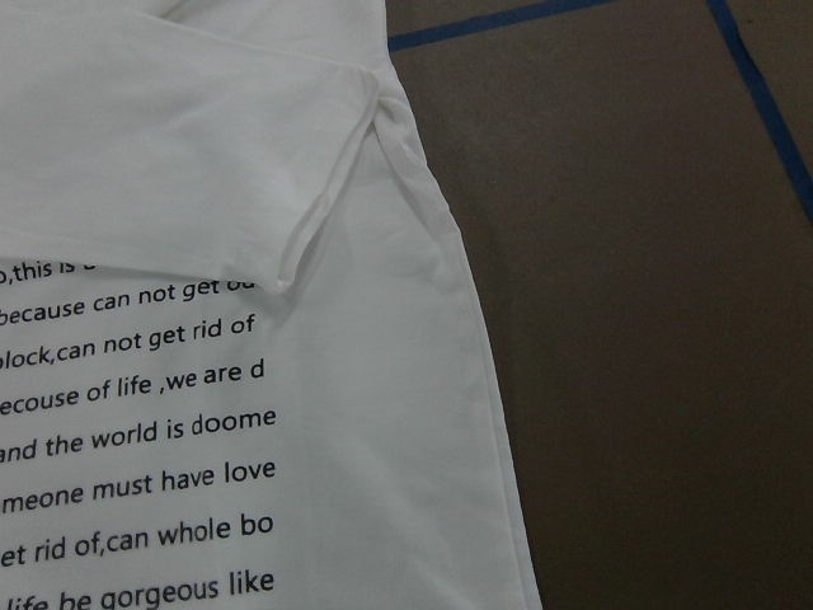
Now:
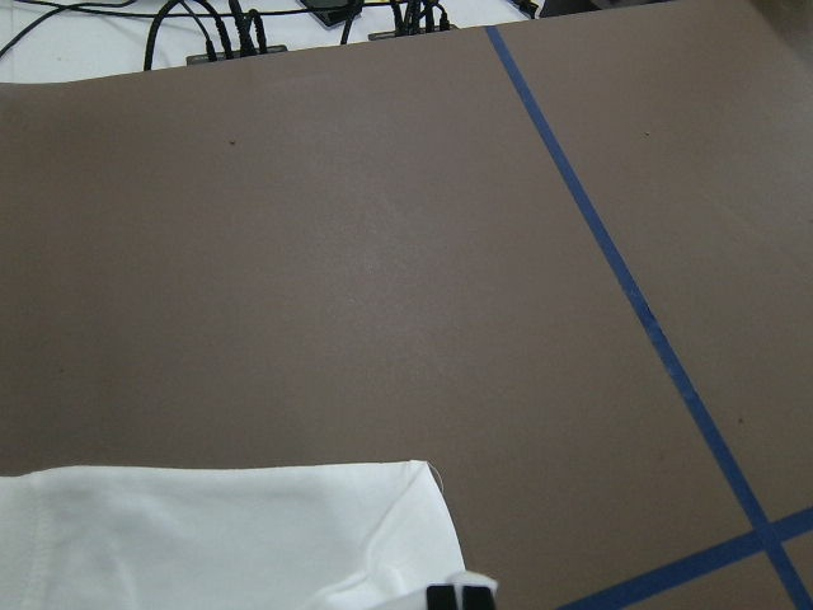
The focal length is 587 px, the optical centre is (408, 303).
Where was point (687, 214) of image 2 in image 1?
out of view
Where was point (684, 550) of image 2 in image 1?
out of view
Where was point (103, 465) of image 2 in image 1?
out of view
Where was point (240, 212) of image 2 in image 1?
out of view
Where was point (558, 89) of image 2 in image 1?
out of view
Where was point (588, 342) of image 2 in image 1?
out of view
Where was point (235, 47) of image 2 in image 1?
out of view
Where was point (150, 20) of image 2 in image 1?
out of view
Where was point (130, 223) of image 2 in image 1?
out of view
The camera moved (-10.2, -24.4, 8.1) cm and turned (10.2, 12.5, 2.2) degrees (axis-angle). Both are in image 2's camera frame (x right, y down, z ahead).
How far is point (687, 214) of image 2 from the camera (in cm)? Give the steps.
Match in image 1: out of view, so can't triangulate
Estimated depth ≈ 39.7 cm
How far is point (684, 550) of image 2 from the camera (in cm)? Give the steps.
Match in image 1: out of view, so can't triangulate
Estimated depth ≈ 29.0 cm
